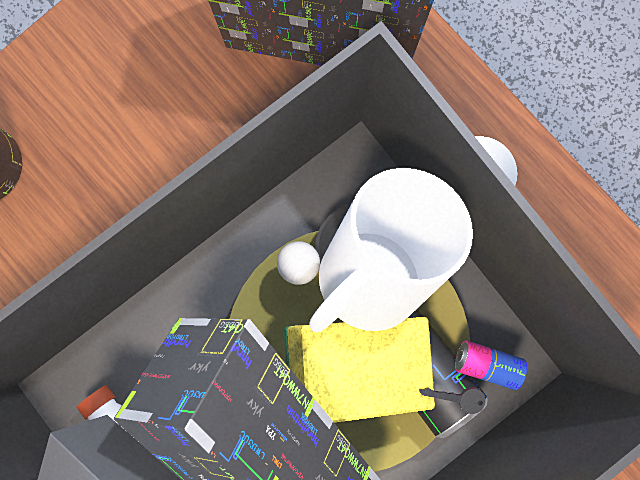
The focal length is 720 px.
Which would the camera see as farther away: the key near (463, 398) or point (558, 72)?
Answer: point (558, 72)
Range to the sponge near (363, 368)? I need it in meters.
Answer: 0.524 m
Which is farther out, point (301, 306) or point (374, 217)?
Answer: point (301, 306)
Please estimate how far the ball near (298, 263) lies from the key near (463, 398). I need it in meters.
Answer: 0.162 m
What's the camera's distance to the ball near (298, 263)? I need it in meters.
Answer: 0.566 m
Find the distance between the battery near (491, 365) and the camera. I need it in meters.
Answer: 0.562 m
